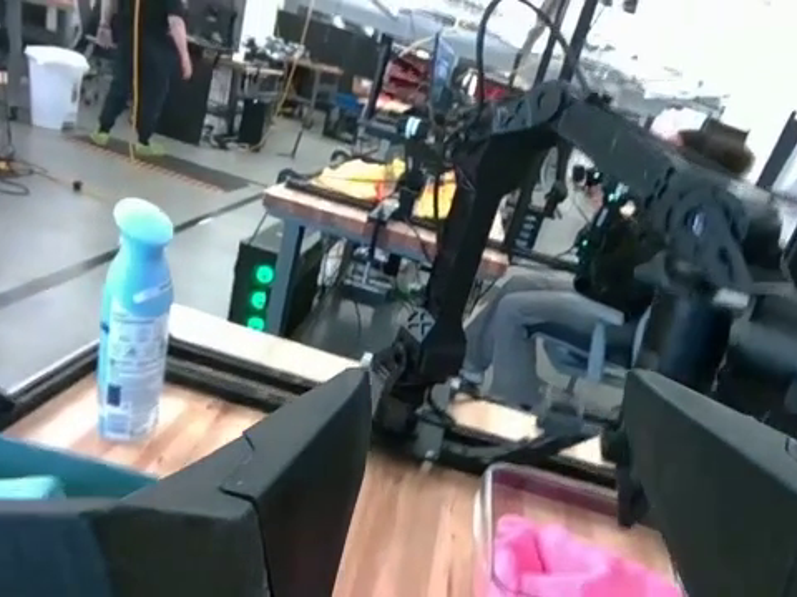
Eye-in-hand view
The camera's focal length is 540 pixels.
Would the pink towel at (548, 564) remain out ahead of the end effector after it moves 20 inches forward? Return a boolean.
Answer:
false
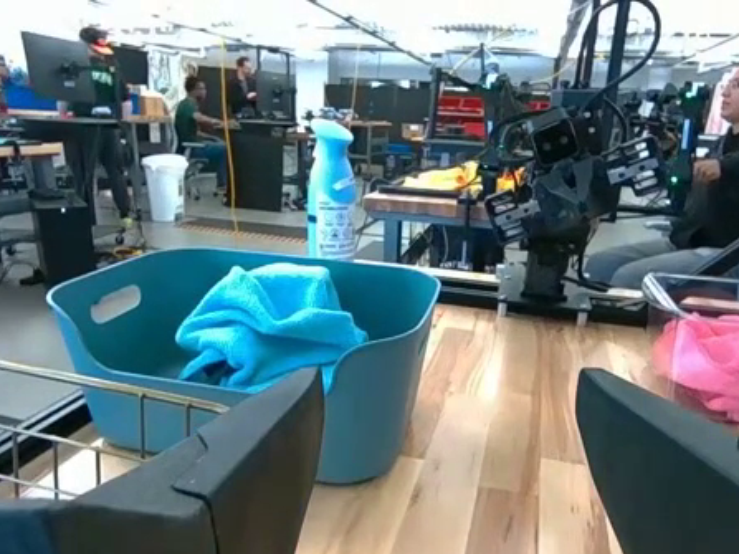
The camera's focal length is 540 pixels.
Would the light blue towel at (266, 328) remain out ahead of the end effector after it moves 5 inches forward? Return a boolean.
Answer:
true
